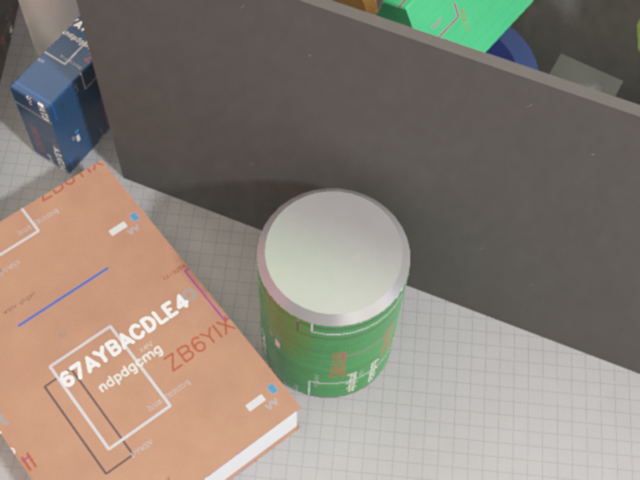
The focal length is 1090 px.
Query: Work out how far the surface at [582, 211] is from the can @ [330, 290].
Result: Close to 0.122 meters.
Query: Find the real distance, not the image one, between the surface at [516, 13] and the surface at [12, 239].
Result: Around 0.309 meters, point to point.
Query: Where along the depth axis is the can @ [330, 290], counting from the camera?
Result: Its depth is about 0.510 meters.
